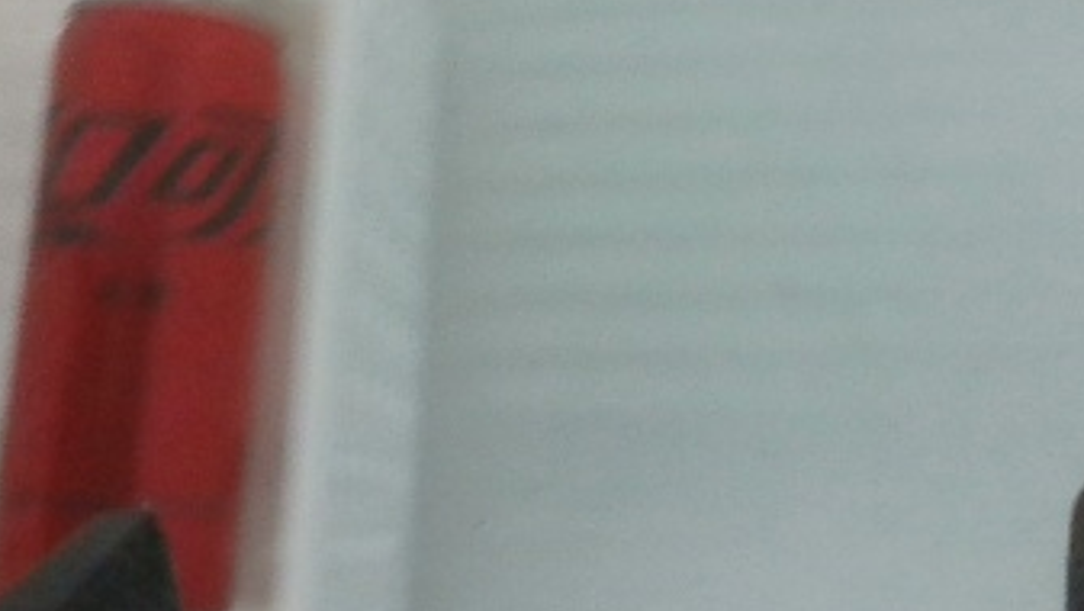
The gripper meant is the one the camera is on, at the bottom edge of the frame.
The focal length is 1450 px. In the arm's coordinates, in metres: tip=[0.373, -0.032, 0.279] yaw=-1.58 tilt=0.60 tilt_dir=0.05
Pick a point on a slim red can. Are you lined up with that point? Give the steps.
Slim red can: pixel (159, 323)
Where the gripper would land if it went straight down: (669, 582)
Offset right in the picture ≈ -0.110 m
Offset up in the picture ≈ 0.059 m
Picture right, in the arm's axes = (cos(yaw), sin(yaw)) = (cos(-1.58), sin(-1.58)) = (-0.009, -1.000)
Picture up, in the arm's axes = (-sin(yaw), cos(yaw)) = (1.000, -0.009)
Move = offset right × picture right + offset up × picture up = -0.110 × (-0.009, -1.000) + 0.059 × (1.000, -0.009) = (0.060, 0.109) m
Goal = tip + move = (0.373, -0.032) + (0.060, 0.109) = (0.433, 0.077) m
Distance to move = √(0.060² + 0.109²) = 0.124 m
Lined up (within 0.02 m)? 0.124 ≥ 0.02, so no
